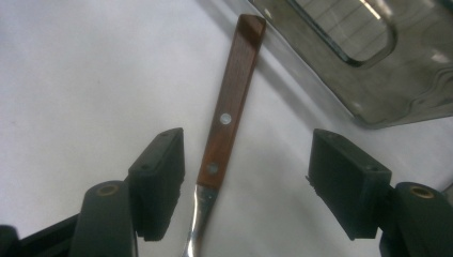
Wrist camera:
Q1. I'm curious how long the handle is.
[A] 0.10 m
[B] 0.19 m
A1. [A]

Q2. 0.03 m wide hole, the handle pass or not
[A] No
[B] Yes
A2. [B]

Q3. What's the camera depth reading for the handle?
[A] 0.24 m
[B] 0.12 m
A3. [B]

